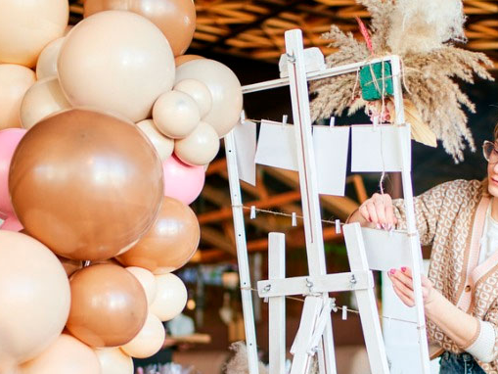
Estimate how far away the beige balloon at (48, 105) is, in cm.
226.4
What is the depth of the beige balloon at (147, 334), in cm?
247.1
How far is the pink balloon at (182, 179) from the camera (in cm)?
251.8
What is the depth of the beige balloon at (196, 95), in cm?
236.9
